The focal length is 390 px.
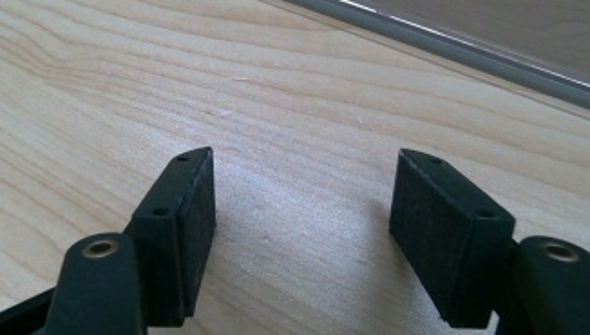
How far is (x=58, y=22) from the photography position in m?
0.14

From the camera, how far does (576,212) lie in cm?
11.5

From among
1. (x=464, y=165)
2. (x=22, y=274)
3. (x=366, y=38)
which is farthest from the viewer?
(x=366, y=38)

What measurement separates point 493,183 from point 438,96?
0.03 metres

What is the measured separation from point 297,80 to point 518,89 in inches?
2.94

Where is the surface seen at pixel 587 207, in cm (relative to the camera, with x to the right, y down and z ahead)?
(8.3, 1.1, 11.6)

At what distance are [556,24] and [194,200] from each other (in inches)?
6.04

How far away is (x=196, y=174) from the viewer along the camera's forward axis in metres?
0.07

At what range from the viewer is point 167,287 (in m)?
0.06

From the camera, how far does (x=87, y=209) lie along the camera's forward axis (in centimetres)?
10.7

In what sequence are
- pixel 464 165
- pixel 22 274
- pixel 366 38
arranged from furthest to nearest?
1. pixel 366 38
2. pixel 464 165
3. pixel 22 274

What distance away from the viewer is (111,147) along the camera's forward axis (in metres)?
0.12

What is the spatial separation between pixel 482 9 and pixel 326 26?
6.1cm

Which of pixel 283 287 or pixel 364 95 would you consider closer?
pixel 283 287

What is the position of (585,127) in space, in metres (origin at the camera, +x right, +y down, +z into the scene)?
(0.093, -0.013, 0.130)

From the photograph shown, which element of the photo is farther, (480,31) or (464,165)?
(480,31)

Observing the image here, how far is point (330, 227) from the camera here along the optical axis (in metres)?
0.11

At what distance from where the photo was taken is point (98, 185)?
111 mm

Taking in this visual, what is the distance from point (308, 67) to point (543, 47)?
0.280ft

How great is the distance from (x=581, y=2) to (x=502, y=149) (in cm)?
8.3

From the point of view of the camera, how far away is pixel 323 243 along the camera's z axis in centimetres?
10.6

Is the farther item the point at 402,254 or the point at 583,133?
the point at 583,133

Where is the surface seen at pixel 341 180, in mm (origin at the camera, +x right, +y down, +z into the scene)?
(13, 4, 116)
